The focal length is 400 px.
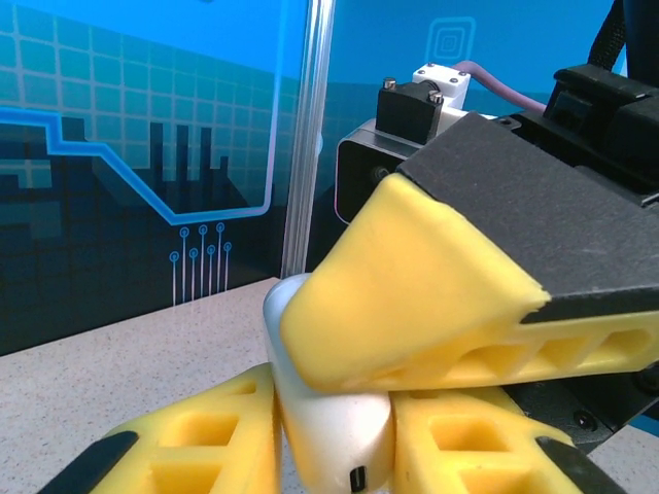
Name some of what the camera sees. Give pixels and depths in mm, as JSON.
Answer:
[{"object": "white glossy rounded charging case", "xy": [335, 413], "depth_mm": 68}]

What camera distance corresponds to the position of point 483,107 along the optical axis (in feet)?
2.022

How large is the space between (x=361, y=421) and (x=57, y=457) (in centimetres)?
41.8

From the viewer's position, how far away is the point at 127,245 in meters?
0.586

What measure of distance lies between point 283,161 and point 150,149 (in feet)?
0.922

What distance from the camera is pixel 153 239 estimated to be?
2.030 ft

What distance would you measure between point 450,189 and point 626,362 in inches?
1.80

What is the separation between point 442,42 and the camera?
64.0 centimetres

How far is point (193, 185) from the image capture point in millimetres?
654

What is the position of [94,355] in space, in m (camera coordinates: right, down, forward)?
(-0.303, 0.141, 0.512)

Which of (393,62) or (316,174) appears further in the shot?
(316,174)

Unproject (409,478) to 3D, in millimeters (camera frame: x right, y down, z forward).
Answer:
(13, 38, 65)

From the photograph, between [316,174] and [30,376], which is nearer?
[30,376]

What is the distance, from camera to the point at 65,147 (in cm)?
49.2

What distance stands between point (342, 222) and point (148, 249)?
1.200 feet

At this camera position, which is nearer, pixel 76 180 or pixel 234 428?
pixel 234 428

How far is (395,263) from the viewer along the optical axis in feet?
0.214

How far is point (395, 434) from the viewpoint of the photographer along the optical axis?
0.074 metres
